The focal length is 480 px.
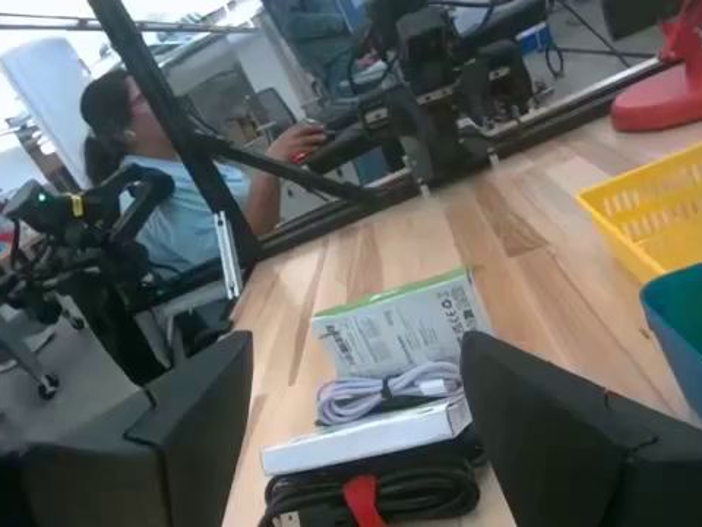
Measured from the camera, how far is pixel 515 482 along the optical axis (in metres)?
0.09

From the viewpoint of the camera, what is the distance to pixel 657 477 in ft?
0.19

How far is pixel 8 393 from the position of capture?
11.498 ft

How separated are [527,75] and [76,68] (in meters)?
3.71

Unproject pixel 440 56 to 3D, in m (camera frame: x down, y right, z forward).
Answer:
(-0.234, 0.101, 0.549)

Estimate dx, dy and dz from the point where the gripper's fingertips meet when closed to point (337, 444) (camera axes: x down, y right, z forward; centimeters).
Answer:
(8.0, -1.0, 15.3)

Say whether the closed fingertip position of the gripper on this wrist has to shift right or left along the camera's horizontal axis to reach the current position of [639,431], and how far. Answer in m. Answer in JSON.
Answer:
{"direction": "right", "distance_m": 0.037}

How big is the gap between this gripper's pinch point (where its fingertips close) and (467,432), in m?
0.20

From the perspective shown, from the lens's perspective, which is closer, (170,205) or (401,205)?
(401,205)

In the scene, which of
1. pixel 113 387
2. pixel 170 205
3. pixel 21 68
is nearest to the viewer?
pixel 170 205

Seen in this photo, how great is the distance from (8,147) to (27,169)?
19.7 centimetres

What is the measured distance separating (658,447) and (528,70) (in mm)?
584

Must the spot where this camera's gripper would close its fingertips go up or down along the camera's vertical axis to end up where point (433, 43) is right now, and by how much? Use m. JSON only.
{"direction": "up", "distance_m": 0.263}

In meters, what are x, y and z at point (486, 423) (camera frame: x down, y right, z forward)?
(0.032, 0.027, 0.097)

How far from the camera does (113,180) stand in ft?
2.87

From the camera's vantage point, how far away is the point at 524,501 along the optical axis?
0.276 feet

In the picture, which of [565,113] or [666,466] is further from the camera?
[565,113]

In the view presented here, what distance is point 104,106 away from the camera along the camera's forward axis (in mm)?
963

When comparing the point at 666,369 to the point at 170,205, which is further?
the point at 170,205

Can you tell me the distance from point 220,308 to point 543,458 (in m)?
0.66

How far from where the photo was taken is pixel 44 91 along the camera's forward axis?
3.19 m

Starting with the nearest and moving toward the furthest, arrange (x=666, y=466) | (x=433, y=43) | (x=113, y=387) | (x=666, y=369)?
1. (x=666, y=466)
2. (x=666, y=369)
3. (x=433, y=43)
4. (x=113, y=387)

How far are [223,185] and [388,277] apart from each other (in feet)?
1.15

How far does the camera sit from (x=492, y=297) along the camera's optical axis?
16.87 inches

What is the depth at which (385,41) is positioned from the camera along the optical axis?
57.8 centimetres

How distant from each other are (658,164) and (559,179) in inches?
7.59

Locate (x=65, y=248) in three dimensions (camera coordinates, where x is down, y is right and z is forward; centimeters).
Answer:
(-2.4, -45.2, 71.8)
